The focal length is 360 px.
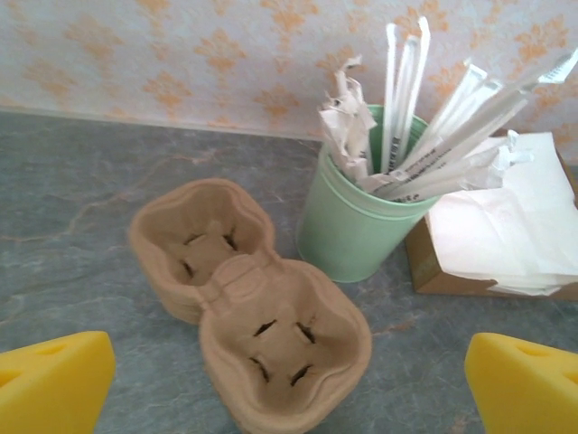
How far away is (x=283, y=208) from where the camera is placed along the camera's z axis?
42.7 centimetres

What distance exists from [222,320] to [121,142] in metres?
0.31

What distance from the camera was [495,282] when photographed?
353 mm

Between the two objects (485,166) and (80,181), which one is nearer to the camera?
(485,166)

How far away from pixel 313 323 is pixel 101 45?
1.256 feet

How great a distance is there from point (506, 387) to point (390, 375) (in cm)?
29.4

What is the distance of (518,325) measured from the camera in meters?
0.39

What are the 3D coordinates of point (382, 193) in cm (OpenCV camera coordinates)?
(7.4, -1.8, 26.8)

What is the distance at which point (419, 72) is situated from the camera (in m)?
0.28

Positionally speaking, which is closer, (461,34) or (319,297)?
(319,297)

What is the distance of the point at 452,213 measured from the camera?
0.40 metres

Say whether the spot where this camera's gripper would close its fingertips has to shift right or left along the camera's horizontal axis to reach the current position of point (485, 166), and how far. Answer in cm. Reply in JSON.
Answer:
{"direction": "right", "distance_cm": 11.8}

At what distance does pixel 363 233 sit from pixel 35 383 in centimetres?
25.7

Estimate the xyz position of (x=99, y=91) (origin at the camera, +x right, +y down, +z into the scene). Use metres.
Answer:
(-0.238, -0.162, 0.453)

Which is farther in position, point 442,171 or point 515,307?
point 515,307

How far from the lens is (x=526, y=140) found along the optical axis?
463mm

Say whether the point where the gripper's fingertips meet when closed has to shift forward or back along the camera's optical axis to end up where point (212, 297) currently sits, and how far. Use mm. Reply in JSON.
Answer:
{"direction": "forward", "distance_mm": 165}

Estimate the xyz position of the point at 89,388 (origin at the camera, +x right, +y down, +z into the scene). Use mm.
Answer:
(-47, 41, 84)

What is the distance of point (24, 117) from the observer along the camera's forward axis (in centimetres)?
45.2

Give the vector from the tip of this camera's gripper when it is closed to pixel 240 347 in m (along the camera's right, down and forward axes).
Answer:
(-0.034, 0.063, 0.173)

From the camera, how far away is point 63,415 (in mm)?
75

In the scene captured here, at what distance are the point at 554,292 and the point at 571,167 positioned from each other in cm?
25.7

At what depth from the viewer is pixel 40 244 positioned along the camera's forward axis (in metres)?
0.37

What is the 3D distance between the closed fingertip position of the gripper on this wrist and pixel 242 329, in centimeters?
18.5
